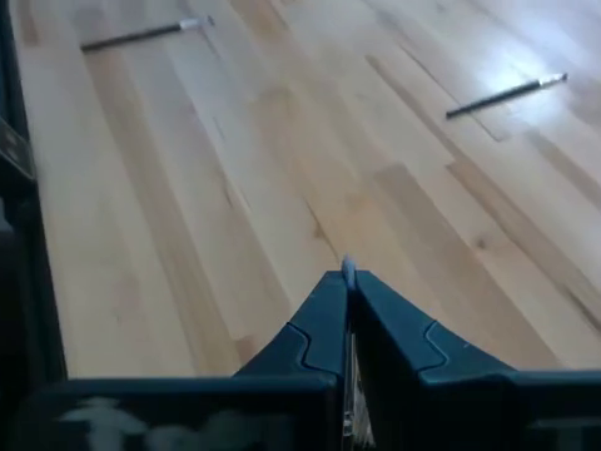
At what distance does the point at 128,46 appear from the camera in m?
0.432

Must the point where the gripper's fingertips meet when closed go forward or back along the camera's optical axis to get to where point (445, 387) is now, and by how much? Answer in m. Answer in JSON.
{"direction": "back", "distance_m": 0.056}

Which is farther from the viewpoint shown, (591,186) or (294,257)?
(591,186)

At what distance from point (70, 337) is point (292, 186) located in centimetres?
18.5

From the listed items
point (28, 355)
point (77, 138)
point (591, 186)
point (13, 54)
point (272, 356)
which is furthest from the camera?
point (13, 54)

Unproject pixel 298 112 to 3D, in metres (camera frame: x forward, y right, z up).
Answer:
(0.372, -0.001, 0.103)

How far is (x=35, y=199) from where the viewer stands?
32.5 centimetres

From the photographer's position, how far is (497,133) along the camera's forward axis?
1.152 ft

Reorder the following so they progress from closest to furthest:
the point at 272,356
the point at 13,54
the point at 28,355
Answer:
the point at 272,356, the point at 28,355, the point at 13,54

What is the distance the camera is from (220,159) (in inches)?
13.55

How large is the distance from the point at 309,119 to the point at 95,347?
0.243 meters

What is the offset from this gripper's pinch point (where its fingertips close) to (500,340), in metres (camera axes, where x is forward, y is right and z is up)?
(0.147, 0.113, -0.055)

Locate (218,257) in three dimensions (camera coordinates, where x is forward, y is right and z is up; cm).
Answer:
(29.5, -5.8, -2.3)

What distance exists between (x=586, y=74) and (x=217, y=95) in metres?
0.363

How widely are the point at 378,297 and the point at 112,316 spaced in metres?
0.238

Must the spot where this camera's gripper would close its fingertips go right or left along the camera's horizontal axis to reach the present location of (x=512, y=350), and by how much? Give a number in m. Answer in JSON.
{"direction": "right", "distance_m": 0.119}

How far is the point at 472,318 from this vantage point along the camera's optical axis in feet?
0.865

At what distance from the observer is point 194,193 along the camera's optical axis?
0.326 metres

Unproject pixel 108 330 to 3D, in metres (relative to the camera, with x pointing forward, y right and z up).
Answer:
(0.269, -0.124, -0.068)

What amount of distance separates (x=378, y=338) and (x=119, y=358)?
0.230 metres

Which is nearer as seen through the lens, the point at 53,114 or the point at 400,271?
the point at 400,271

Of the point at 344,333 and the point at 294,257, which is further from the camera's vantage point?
the point at 294,257

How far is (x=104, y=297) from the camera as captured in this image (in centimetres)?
28.1

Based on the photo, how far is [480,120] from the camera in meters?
0.360

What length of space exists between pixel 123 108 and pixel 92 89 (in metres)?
0.046

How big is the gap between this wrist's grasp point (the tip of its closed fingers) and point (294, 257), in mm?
185

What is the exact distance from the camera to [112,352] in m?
0.261
